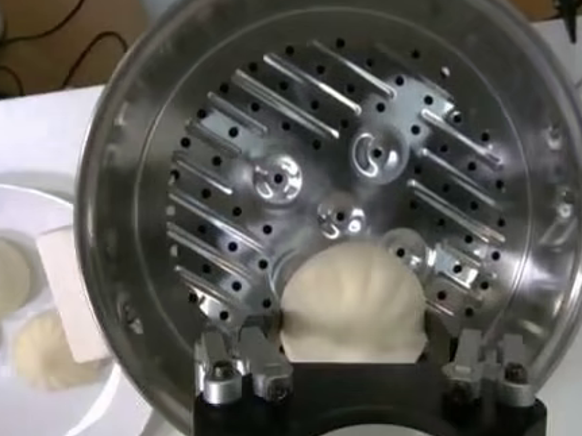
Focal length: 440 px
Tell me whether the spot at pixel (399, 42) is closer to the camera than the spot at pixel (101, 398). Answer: Yes
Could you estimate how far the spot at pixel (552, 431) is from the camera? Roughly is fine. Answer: 469 mm
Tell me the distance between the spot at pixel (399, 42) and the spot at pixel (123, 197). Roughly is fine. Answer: 211 mm
